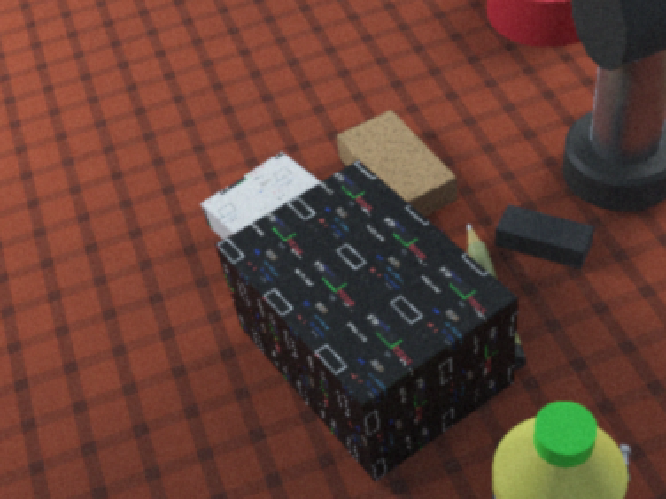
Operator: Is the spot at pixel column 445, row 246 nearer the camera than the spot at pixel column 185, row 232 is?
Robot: yes
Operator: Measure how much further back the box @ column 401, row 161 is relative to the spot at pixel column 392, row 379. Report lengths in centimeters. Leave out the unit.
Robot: 21.6
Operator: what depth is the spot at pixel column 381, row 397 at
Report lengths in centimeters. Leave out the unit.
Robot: 56.1
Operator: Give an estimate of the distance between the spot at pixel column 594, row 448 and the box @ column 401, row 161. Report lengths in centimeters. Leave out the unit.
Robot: 34.8
